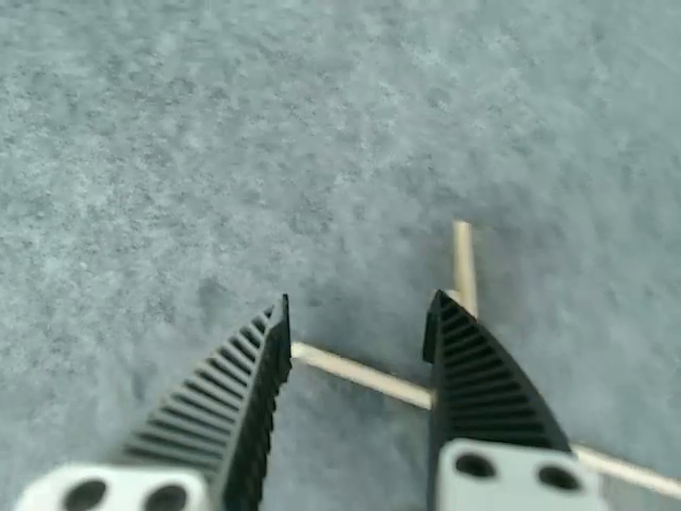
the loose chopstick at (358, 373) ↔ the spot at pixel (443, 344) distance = 6.6 cm
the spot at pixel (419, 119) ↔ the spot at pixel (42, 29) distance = 12.9 cm
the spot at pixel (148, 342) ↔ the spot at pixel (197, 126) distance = 7.3 cm
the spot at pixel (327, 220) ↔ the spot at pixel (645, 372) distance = 14.6 cm
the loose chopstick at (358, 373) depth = 16.9 cm
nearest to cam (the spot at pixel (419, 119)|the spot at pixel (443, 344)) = the spot at pixel (443, 344)
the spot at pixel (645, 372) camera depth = 19.8 cm
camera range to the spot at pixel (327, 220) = 17.0 cm
